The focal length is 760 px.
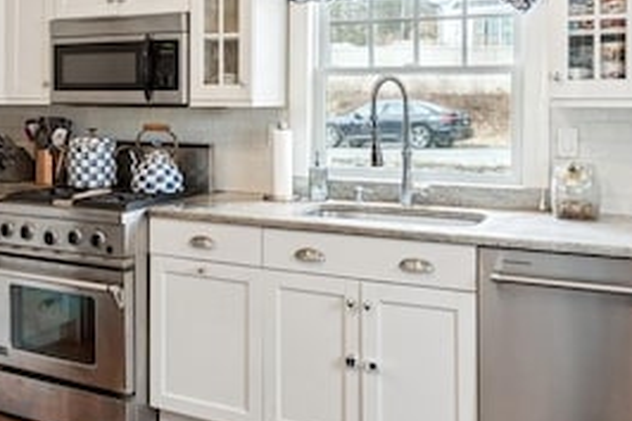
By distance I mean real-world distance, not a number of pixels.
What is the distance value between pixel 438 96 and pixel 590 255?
1169 millimetres

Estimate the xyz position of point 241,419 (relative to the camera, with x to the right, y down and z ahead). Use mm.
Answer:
(-301, 795, 3086)

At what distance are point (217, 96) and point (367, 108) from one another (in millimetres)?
704

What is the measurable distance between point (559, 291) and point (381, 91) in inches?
52.2

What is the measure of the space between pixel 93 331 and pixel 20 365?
44 centimetres

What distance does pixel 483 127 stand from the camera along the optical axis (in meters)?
3.36

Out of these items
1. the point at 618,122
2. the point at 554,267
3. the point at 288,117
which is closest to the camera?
the point at 554,267

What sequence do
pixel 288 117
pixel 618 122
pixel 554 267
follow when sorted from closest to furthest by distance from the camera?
1. pixel 554 267
2. pixel 618 122
3. pixel 288 117

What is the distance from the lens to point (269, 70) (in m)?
3.43

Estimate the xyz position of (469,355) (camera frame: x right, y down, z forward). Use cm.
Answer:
(50, 47, 269)

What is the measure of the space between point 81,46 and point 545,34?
2124 mm

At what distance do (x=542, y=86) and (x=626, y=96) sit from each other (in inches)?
19.2

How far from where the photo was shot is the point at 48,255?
127 inches

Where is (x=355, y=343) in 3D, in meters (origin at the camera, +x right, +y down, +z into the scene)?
(0.13, 0.46, 2.84)

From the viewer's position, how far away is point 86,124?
4021 millimetres

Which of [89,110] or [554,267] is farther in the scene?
[89,110]

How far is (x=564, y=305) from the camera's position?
2549 mm

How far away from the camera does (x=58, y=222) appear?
318 centimetres

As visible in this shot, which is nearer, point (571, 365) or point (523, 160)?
point (571, 365)

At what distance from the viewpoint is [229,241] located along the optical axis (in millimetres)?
3028

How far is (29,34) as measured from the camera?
3.71m

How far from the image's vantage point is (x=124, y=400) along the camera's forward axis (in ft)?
10.3

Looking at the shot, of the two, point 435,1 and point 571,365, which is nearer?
point 571,365
